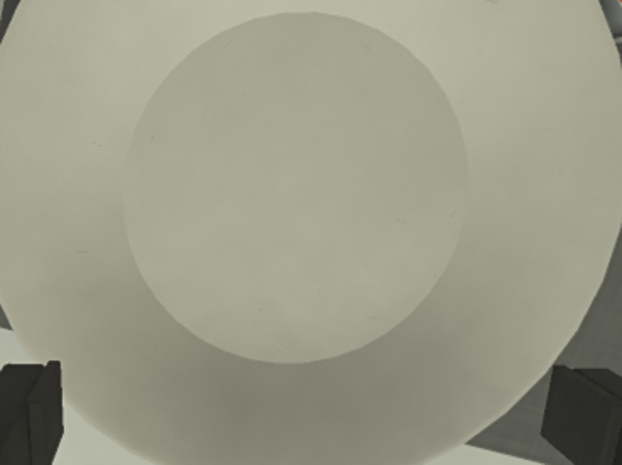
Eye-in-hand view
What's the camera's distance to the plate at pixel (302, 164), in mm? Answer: Depth: 237 mm.
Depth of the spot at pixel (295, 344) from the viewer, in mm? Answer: Around 247 mm.
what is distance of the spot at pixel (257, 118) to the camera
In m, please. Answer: Around 0.231 m.
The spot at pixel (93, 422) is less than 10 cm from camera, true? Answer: no
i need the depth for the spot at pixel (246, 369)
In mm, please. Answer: Somewhere near 243 mm.
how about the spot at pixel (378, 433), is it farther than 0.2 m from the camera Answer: yes
